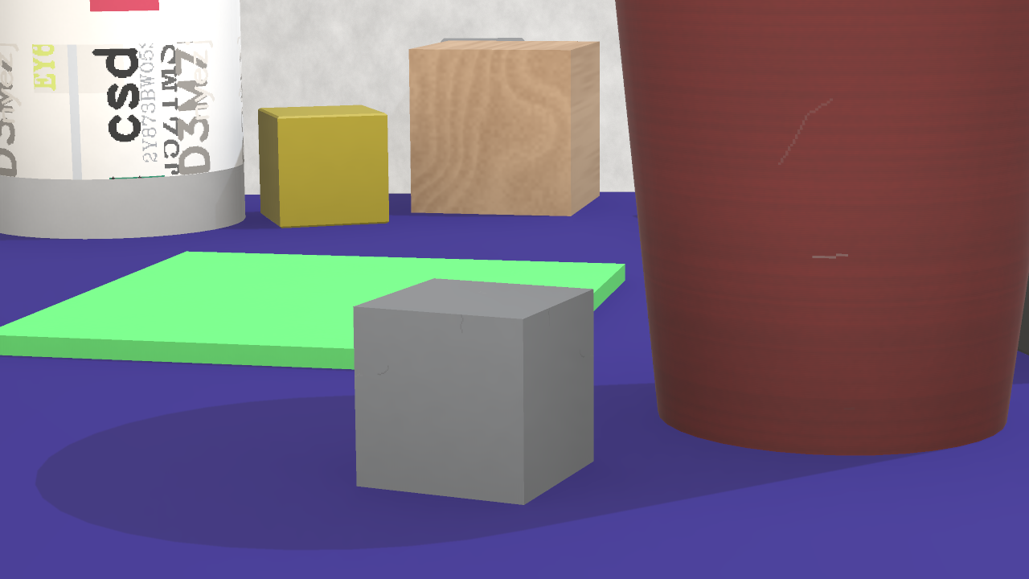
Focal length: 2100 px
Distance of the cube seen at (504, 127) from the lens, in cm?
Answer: 56.2
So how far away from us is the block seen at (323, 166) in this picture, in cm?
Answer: 54.3
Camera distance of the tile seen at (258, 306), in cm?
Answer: 40.8
